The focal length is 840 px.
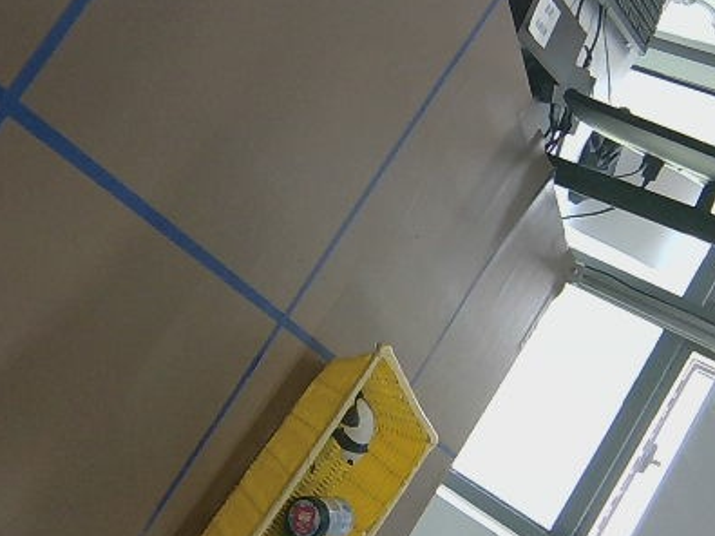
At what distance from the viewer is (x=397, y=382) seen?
0.904 metres

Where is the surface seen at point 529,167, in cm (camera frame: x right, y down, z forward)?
(22.4, -13.2, 111.9)

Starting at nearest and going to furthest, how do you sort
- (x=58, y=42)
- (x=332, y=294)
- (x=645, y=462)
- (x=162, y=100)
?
(x=58, y=42) → (x=162, y=100) → (x=332, y=294) → (x=645, y=462)

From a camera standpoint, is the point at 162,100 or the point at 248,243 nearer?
the point at 162,100

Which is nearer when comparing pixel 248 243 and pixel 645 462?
pixel 248 243

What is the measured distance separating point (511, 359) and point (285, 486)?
0.744 metres

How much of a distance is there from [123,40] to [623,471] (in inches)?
100.75

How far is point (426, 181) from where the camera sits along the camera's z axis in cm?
88.7

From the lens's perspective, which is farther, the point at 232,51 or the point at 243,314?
the point at 243,314

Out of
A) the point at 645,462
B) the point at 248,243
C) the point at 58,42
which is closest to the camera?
the point at 58,42

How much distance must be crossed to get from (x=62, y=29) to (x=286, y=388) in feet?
1.591

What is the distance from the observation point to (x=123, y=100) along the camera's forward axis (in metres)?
0.495

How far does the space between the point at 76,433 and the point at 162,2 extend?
1.032 feet

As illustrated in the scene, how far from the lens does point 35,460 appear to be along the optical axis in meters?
0.578

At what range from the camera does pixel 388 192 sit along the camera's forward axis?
0.830 m

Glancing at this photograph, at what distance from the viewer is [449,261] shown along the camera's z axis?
1.039 metres

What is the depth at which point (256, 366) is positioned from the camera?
2.533 feet

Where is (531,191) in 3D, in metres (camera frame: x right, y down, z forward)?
(0.234, -0.105, 1.162)

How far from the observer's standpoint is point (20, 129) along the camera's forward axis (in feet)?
1.454

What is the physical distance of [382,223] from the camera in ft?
2.787

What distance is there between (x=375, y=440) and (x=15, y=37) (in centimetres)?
74.7

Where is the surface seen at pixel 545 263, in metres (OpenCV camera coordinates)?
(0.296, -0.008, 1.364)

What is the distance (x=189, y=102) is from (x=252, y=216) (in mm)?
139
